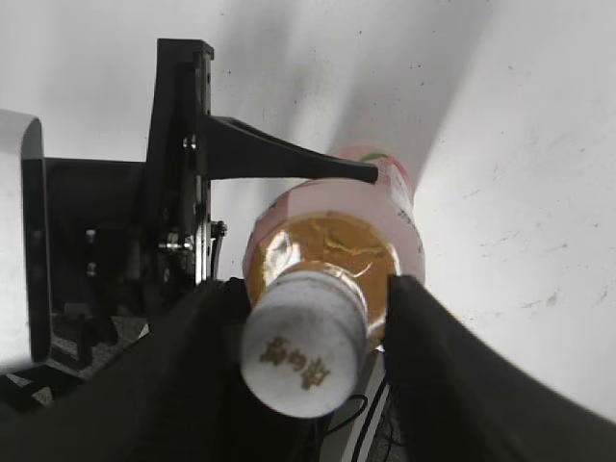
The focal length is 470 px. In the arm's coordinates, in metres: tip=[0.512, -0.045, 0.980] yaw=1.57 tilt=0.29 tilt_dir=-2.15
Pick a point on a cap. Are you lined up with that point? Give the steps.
Cap: at (306, 347)
Where the gripper would land: (305, 312)
Error right in the image ≈ 0.004 m
Error up in the image ≈ 0.001 m
Image right, in the arm's axes = (cos(yaw), sin(yaw)) = (cos(1.57), sin(1.57)) = (0.001, 1.000)
Image up, in the arm's axes = (-sin(yaw), cos(yaw)) = (-1.000, 0.001)
Move = error right · image right + error up · image up = 0.004 · (0.001, 1.000) + 0.001 · (-1.000, 0.001) = (-0.001, 0.004) m
Target = tip + move = (0.512, -0.045) + (-0.001, 0.004) = (0.511, -0.041) m
Distance to move = √((-0.001)² + 0.004²) = 0.004 m
Lined up (within 0.02 m)? 0.004 < 0.02, so yes
